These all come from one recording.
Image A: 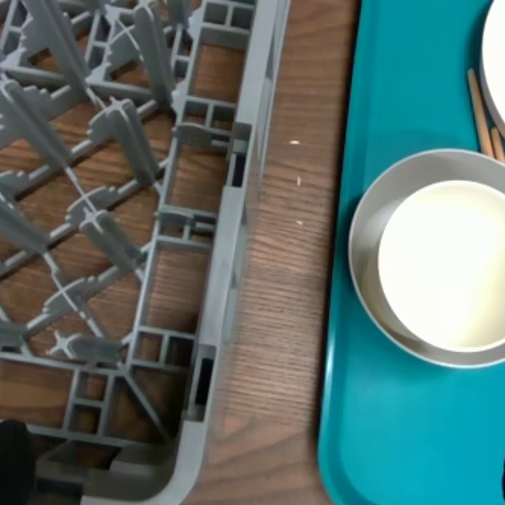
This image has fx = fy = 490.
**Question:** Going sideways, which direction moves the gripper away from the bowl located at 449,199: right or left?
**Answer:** left

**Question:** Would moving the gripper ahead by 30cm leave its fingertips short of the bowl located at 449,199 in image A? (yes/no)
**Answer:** no

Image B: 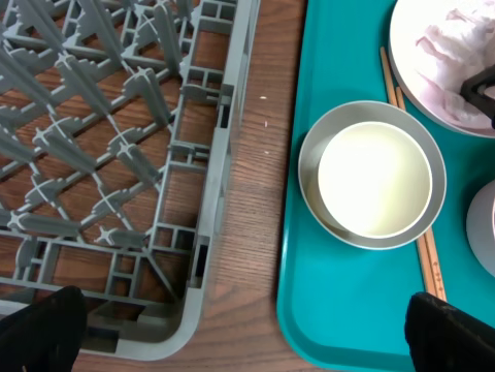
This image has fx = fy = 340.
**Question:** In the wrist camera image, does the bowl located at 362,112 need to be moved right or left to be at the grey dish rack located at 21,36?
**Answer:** left

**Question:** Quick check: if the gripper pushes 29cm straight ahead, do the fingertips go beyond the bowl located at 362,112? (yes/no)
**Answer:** yes

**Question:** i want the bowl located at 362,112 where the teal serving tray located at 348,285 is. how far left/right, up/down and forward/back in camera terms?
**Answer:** 0.7cm left / 14.8cm down / 1.7cm forward

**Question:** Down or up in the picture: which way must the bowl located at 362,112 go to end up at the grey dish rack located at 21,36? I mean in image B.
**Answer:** up

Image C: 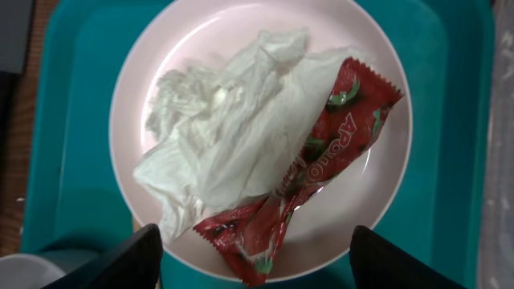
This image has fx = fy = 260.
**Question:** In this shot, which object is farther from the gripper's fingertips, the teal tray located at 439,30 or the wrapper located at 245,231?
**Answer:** the teal tray

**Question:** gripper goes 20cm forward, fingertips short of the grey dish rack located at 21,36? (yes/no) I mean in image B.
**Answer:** yes

